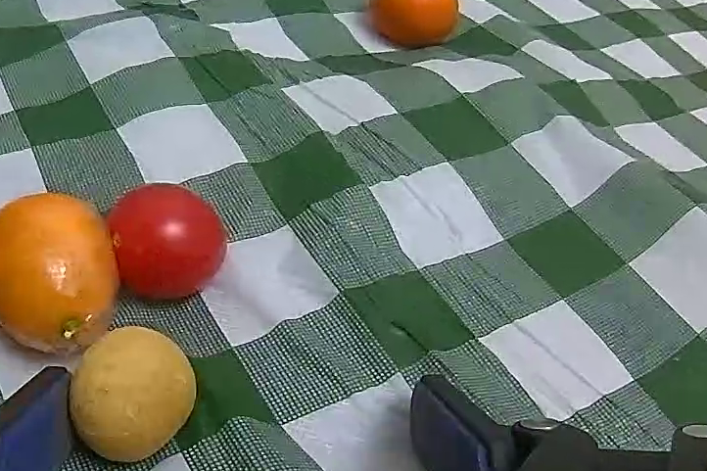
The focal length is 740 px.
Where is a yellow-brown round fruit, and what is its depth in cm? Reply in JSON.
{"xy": [134, 394], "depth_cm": 13.7}
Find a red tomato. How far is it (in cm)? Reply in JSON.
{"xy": [168, 240], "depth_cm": 17.6}
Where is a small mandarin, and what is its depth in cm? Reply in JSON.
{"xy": [413, 5], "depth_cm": 28.3}
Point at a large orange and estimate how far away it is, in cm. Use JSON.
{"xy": [46, 269], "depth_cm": 16.1}
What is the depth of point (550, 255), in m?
0.193
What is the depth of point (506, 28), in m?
0.304
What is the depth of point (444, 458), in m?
0.113
